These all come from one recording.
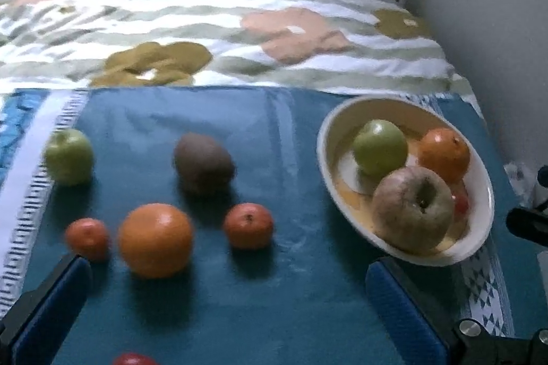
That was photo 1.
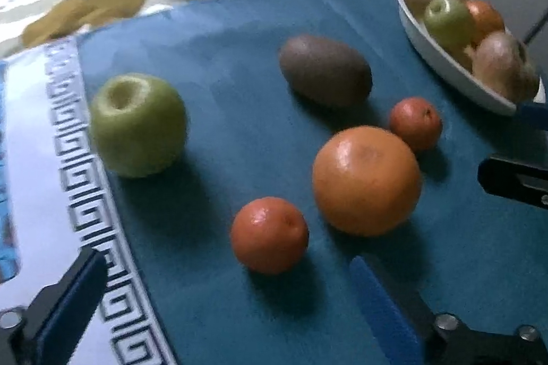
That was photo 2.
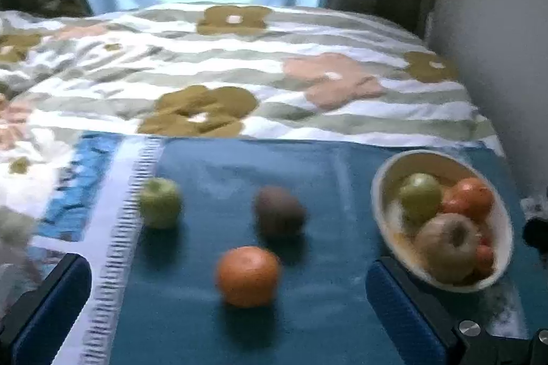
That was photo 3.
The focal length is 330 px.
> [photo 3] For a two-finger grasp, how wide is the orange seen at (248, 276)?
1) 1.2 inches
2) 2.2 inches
2
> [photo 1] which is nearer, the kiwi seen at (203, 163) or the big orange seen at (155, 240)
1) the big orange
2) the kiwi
1
